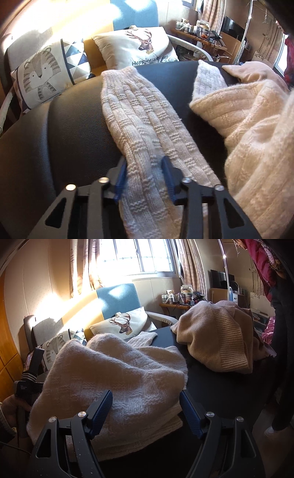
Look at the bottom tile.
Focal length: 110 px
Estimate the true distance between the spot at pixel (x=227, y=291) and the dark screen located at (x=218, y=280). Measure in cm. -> Straight line: 58 centimeters.
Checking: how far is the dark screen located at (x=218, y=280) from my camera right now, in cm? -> Its depth is about 152 centimeters.
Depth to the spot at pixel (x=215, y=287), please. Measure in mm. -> 1571 millimeters or so.
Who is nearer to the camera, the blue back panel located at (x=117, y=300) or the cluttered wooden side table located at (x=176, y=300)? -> Going with the blue back panel.
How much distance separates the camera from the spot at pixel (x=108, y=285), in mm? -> 906 millimeters.
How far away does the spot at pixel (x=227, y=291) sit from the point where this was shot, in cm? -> The spot at pixel (x=227, y=291) sits about 125 centimeters away.
